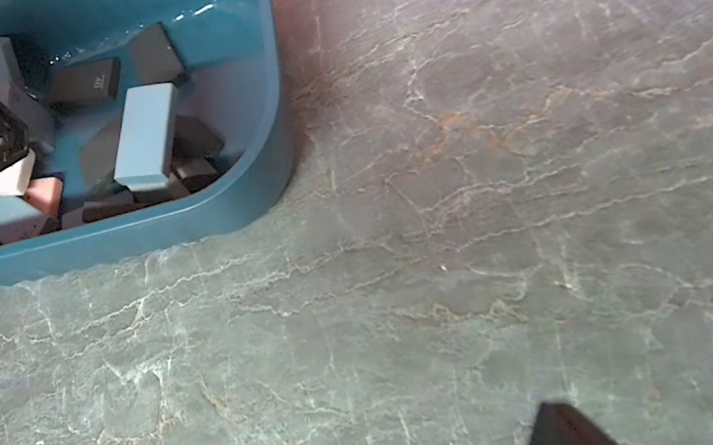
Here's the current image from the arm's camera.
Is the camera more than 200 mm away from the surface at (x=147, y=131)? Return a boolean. True
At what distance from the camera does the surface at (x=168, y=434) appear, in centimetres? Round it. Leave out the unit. 28
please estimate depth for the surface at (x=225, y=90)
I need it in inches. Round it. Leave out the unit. 13
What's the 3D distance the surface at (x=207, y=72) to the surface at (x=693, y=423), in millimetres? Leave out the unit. 257
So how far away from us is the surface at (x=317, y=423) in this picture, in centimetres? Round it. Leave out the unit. 28
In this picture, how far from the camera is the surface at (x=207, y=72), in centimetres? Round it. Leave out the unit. 34
